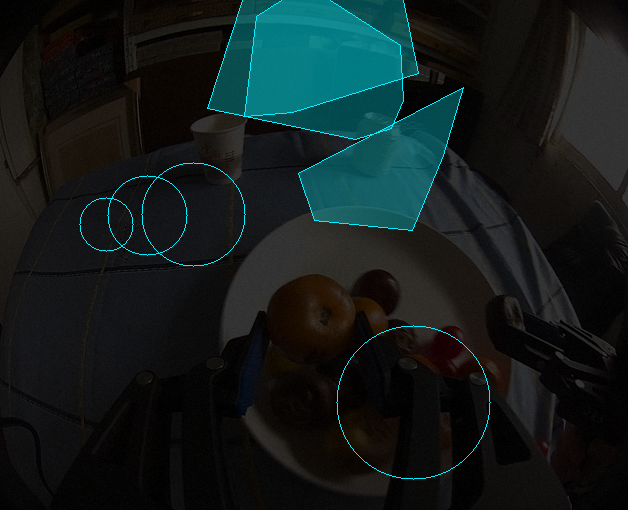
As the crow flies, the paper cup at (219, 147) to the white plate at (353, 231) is 7.4 inches.
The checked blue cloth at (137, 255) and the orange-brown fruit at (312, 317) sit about 8.8 inches from each other.
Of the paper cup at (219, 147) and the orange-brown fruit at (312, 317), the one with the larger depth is the paper cup.
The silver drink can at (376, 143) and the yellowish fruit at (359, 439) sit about 13.5 inches from each other.
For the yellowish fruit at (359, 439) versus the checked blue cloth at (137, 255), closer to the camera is the yellowish fruit.
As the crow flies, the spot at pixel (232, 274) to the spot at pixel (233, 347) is 5.4 inches.
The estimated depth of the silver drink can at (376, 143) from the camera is 12.3 inches.
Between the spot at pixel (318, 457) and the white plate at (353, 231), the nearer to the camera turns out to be the spot at pixel (318, 457).
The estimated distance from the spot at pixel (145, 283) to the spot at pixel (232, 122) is 9.0 inches.
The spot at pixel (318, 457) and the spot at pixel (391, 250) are 8.0 inches apart.
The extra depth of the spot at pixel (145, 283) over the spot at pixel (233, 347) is 4.2 inches.
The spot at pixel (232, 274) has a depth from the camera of 8.6 inches.
